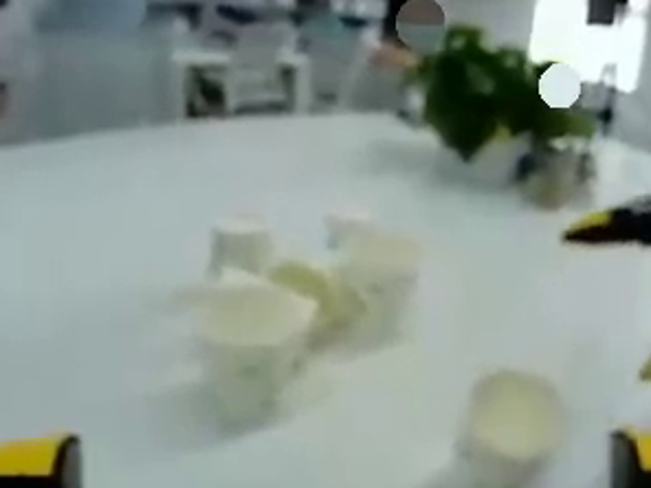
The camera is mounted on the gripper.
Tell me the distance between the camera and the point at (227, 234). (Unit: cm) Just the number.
41
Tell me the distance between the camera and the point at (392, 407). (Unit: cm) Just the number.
35
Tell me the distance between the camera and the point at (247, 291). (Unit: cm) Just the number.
33
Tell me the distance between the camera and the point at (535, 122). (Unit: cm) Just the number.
79
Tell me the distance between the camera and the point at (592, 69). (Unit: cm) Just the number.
461
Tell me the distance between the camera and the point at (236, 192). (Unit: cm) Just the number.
74
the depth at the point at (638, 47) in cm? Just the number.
415
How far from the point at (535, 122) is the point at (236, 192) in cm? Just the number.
55
